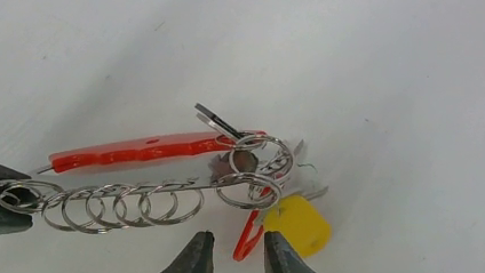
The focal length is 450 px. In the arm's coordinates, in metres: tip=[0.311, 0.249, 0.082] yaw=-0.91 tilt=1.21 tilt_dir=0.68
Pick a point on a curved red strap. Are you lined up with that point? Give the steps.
Curved red strap: pixel (136, 151)
Spot straight below the gripper: (248, 269)
Error right in the image ≈ -0.053 m
Error up in the image ≈ 0.054 m
Image right, in the arm's axes = (cos(yaw), sin(yaw)) = (cos(-0.91), sin(-0.91)) = (0.614, -0.790)
Image up, in the arm's axes = (-sin(yaw), cos(yaw)) = (0.790, 0.614)
Move = error right × image right + error up × image up = -0.053 × (0.614, -0.790) + 0.054 × (0.790, 0.614) = (0.010, 0.075) m
New position = tip + move = (0.311, 0.249) + (0.010, 0.075) = (0.321, 0.324) m
Length of the move = √(0.010² + 0.075²) = 0.076 m
Lined up (within 0.02 m)? 0.076 ≥ 0.02, so no
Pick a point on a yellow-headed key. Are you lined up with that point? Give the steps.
Yellow-headed key: pixel (297, 224)
Spot straight below the gripper: (248, 269)
Error right in the image ≈ 0.023 m
Error up in the image ≈ 0.015 m
Image right, in the arm's axes = (cos(yaw), sin(yaw)) = (cos(-0.91), sin(-0.91)) = (0.614, -0.790)
Image up, in the arm's axes = (-sin(yaw), cos(yaw)) = (0.790, 0.614)
Move = error right × image right + error up × image up = 0.023 × (0.614, -0.790) + 0.015 × (0.790, 0.614) = (0.026, -0.009) m
New position = tip + move = (0.311, 0.249) + (0.026, -0.009) = (0.337, 0.240) m
Length of the move = √(0.026² + (-0.009)²) = 0.028 m
Lined up (within 0.02 m)? 0.028 ≥ 0.02, so no
